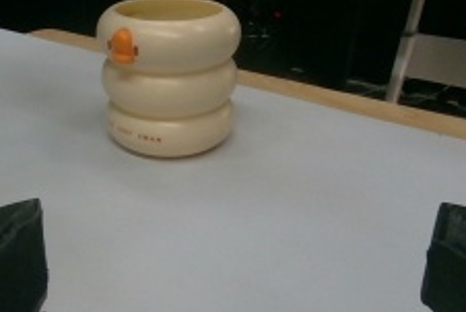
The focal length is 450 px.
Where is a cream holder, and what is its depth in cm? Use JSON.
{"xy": [170, 38], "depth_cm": 28.6}
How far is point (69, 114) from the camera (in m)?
0.406
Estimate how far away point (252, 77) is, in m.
0.544
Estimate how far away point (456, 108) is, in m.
1.881
